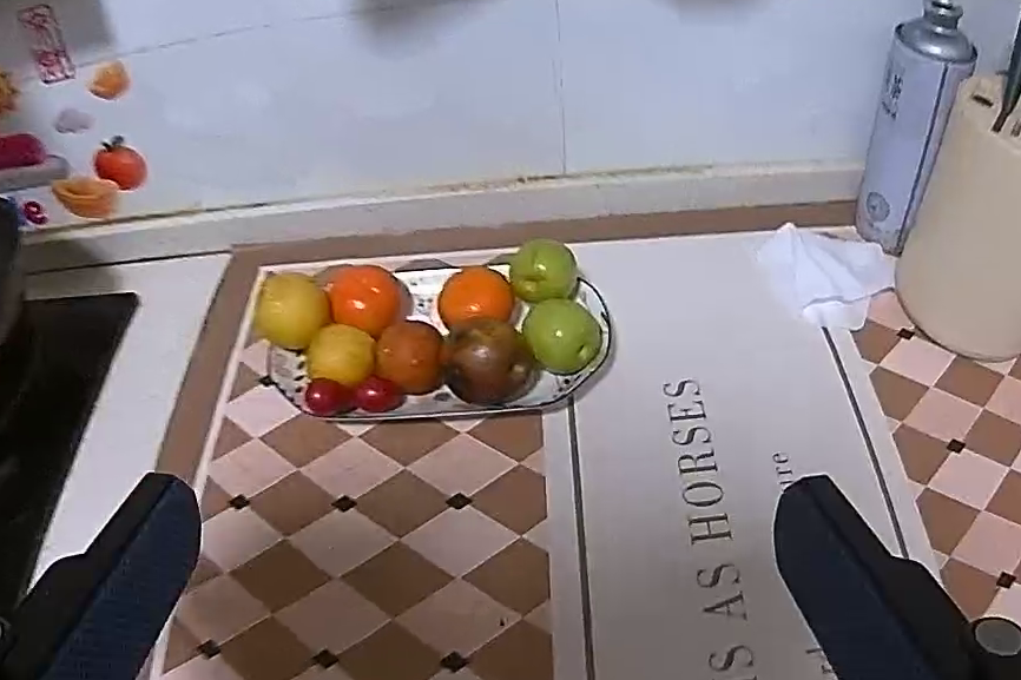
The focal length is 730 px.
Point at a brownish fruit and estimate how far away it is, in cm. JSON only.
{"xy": [486, 356], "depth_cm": 50.9}
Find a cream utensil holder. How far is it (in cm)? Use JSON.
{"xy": [996, 238], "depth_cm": 45.9}
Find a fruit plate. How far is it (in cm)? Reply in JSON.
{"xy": [551, 388], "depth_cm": 54.8}
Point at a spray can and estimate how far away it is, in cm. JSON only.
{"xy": [931, 58], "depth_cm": 50.3}
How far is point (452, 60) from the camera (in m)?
0.610
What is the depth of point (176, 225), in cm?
71.2
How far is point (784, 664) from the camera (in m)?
0.377
